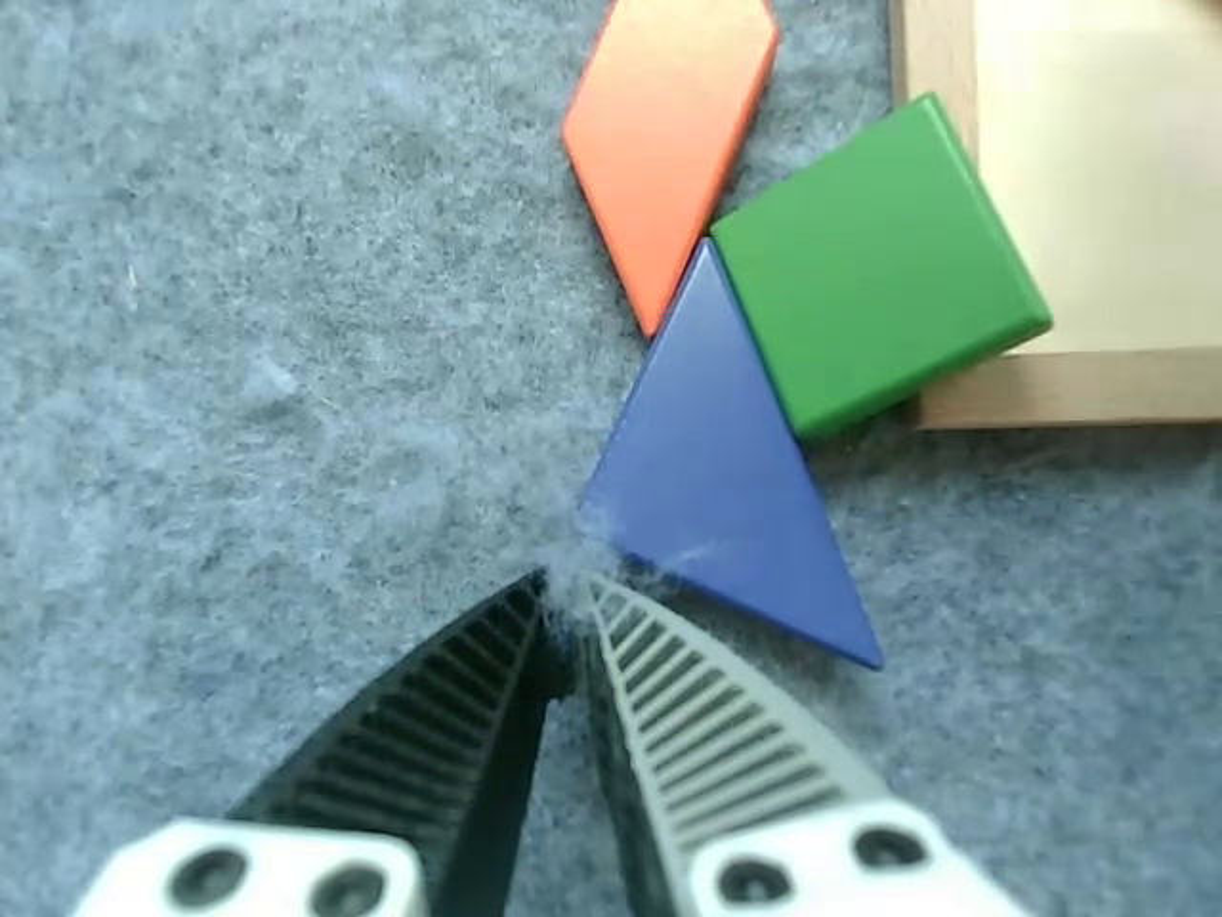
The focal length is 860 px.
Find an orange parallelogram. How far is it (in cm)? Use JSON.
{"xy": [671, 113], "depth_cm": 12.6}
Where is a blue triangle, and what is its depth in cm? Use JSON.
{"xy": [736, 497], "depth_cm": 12.0}
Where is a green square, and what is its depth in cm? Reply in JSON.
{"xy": [867, 268], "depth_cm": 11.6}
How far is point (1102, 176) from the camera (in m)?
0.127
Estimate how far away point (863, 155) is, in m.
0.117
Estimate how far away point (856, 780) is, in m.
0.083
